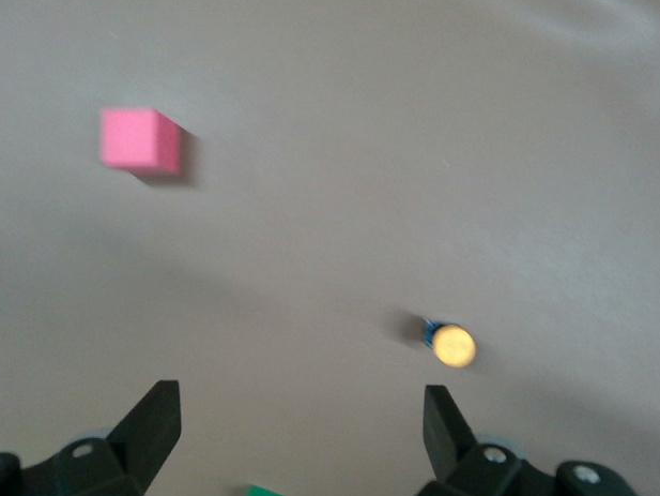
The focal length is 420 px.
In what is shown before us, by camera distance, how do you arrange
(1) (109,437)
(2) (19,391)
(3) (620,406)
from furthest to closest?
(2) (19,391)
(3) (620,406)
(1) (109,437)

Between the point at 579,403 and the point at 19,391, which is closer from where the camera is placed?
the point at 579,403

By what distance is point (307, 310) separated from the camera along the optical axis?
0.488 m

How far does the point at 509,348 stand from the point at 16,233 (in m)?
0.614

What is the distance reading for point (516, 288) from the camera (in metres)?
0.471

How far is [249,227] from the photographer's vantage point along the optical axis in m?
0.492

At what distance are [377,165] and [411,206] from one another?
6.2 cm

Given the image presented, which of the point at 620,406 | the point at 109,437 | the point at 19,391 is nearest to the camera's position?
the point at 109,437

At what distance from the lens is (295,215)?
48.8cm

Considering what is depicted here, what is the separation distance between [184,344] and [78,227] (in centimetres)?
19.5

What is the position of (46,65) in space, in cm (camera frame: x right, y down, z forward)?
(-35.1, -22.5, 50.8)

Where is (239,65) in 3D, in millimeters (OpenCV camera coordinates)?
(-108, -217, 492)

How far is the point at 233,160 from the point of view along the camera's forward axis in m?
0.493

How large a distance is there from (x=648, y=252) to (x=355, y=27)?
16.53 inches

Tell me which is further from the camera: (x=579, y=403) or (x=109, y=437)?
(x=579, y=403)

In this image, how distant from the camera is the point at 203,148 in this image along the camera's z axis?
0.495m

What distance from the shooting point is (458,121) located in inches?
18.71

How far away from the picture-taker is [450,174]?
0.476 m

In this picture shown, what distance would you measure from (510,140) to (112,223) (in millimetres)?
482

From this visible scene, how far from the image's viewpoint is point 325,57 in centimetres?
48.5

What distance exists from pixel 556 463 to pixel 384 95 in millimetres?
466

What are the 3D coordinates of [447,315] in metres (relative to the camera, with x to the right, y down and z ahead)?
(0.135, 0.078, 0.477)
